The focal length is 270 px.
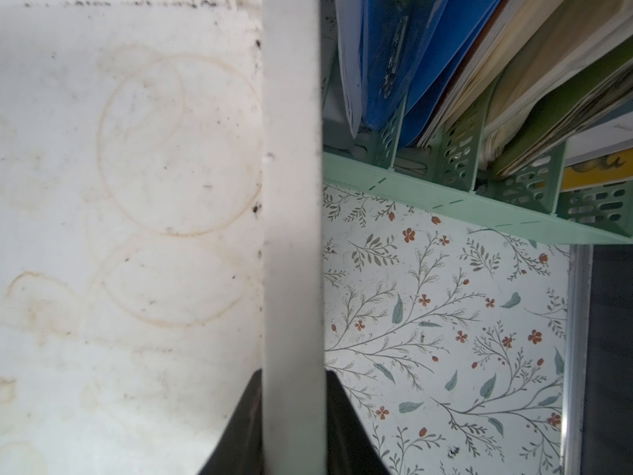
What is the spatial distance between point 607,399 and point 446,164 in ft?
1.140

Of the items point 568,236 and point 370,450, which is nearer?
point 370,450

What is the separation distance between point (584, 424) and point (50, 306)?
0.559 meters

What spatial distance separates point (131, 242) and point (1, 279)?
0.173ft

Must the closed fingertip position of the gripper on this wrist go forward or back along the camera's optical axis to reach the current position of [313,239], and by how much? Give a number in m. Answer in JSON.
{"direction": "back", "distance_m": 0.022}

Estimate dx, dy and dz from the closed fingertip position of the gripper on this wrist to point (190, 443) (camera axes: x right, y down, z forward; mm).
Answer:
(-42, 21, 1)

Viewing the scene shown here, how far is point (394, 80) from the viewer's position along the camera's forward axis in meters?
0.324

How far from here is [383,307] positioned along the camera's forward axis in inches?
13.82

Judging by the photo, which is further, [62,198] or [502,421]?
[502,421]

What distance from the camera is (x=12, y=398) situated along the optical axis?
3.72 inches

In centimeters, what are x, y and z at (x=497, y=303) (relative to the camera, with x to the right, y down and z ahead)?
(23.5, 8.1, 36.4)

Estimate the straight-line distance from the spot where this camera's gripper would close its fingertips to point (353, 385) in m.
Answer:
0.282

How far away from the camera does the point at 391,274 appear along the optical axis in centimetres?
35.4

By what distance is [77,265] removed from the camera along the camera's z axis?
0.098m

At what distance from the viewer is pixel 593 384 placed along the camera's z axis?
36.8 cm

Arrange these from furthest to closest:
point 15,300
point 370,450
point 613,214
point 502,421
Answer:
point 502,421
point 613,214
point 15,300
point 370,450

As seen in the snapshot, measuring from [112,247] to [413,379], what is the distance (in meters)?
0.362

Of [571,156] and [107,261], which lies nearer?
[107,261]

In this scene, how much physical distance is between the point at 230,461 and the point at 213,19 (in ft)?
0.459

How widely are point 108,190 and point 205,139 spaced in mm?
42

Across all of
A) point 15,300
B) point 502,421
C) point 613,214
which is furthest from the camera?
point 502,421

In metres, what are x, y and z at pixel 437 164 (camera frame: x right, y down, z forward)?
(0.157, -0.089, 0.356)

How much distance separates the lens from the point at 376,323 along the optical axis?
34.9cm

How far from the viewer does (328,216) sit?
353 millimetres

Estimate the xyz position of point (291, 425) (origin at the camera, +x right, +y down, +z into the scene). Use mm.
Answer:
(-6, 42, 64)

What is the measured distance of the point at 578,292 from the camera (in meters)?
0.374

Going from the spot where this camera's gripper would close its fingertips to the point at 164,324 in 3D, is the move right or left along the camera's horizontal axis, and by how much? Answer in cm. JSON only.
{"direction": "left", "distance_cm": 5.3}
